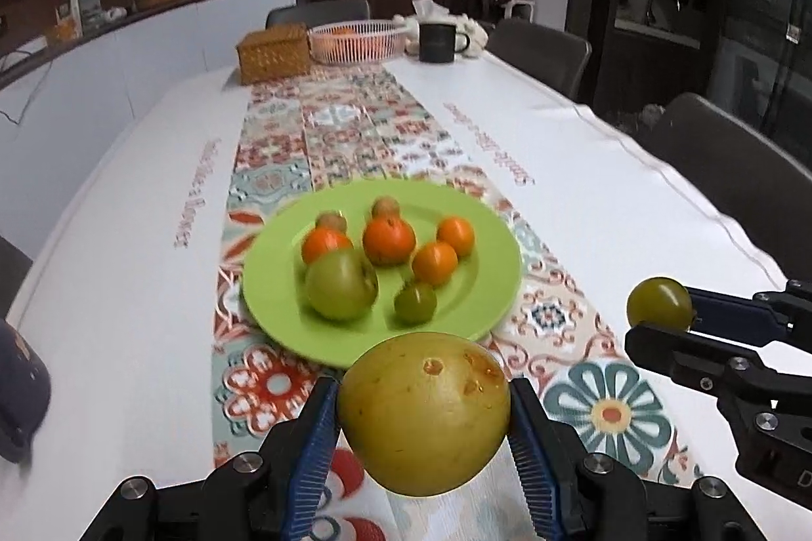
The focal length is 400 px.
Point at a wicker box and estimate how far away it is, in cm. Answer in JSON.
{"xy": [275, 53], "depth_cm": 72.1}
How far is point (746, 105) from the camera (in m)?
1.66
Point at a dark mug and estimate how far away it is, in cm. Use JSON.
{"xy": [435, 35], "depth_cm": 78.1}
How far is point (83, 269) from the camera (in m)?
0.33
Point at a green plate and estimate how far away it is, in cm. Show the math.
Pixel: (479, 292)
Opposite edges: (244, 297), (514, 239)
Apparent size = √((514 - 244)² + (297 - 239)²) = 276 px
Real size ≈ 21.5 cm
Depth = focal length × real size / apparent size = 400 × 21.5 / 276 = 31.2 cm
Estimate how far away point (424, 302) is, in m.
0.27
